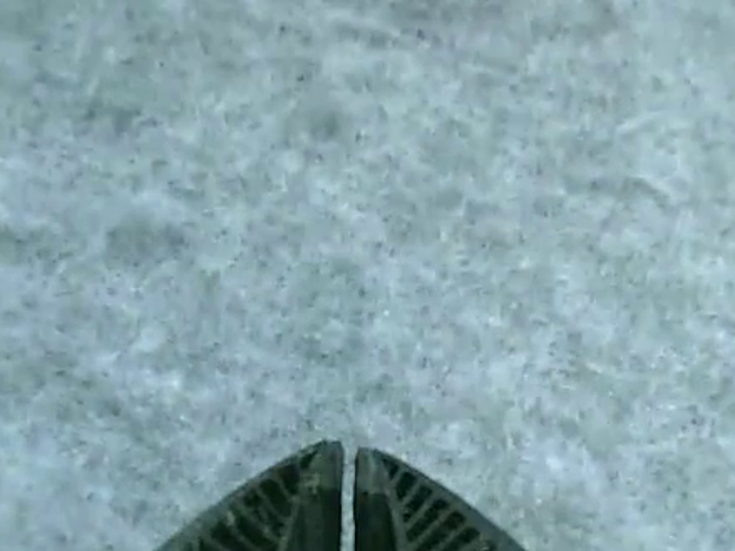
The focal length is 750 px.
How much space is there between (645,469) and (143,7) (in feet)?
0.461

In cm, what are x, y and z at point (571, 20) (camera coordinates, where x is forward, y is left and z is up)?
(16.6, -4.4, 5.5)

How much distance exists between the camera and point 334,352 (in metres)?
0.145

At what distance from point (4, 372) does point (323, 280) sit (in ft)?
0.205

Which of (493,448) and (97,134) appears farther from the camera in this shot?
(97,134)

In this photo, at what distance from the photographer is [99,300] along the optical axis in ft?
0.490

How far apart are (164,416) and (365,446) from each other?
38 mm

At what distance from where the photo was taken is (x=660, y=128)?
15.8 centimetres

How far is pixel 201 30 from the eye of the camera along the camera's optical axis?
167 mm

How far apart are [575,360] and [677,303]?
2.4 centimetres

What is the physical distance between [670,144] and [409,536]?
101mm

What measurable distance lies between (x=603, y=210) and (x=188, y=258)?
0.276 feet

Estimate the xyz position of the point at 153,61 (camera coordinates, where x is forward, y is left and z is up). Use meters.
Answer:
(0.165, 0.045, 0.045)

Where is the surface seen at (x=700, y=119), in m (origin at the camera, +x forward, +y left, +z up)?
(0.158, -0.070, 0.033)

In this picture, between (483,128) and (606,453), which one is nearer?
(606,453)

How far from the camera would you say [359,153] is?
0.158m

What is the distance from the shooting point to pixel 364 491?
11.0cm

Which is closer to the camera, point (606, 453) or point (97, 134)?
point (606, 453)

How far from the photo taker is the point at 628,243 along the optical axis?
0.150m

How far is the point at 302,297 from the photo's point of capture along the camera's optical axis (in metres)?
0.149

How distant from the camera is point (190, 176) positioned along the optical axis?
157mm
